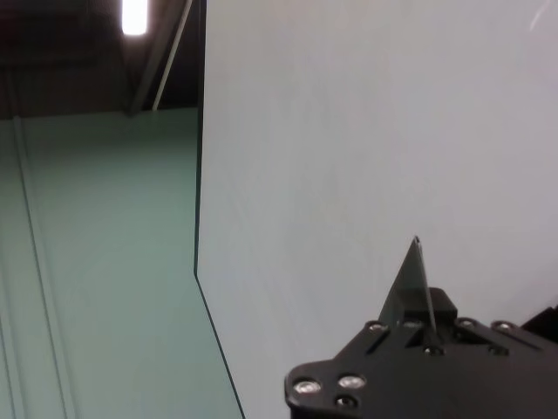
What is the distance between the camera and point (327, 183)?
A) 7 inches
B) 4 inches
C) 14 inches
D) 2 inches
C) 14 inches
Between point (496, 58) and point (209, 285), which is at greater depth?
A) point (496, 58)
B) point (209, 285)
B) point (209, 285)
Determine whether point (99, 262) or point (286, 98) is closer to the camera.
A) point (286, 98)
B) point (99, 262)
A) point (286, 98)
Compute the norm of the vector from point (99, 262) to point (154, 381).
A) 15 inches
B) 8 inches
A) 15 inches
